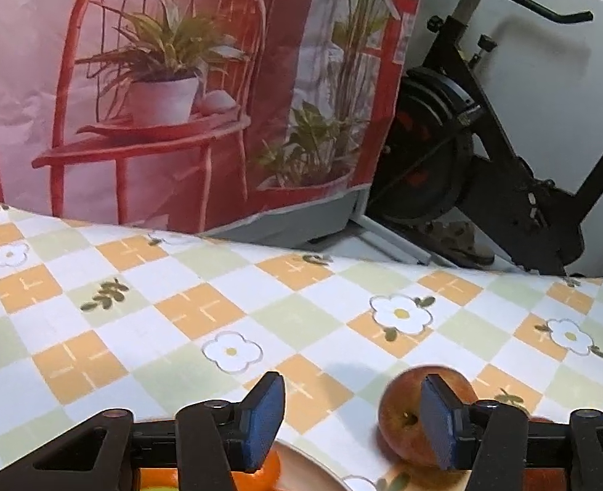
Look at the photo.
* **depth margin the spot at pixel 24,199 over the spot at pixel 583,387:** 314 millimetres
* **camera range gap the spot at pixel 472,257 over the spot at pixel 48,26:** 852 millimetres
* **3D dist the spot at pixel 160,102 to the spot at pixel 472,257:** 1059 millimetres
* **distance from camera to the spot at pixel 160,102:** 764 millimetres
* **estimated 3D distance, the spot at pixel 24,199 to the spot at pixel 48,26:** 272 millimetres
